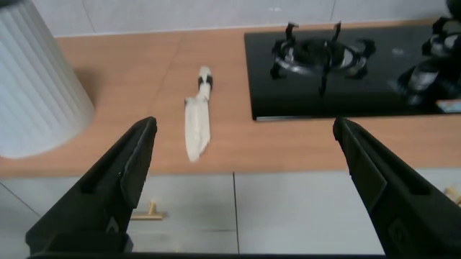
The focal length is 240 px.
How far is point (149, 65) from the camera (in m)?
0.56
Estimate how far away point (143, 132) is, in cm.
10.8
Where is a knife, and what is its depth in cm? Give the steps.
Position in the image: (197, 115)
Edges: (185, 113), (208, 114)
Apparent span = sqrt((208 - 185)^2 + (114 - 113)^2) = 23 px
Actual span: about 4.0 cm
Depth = focal length * actual span / apparent span = 240 * 4.0 / 23 = 41.7 cm
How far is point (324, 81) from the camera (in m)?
0.47
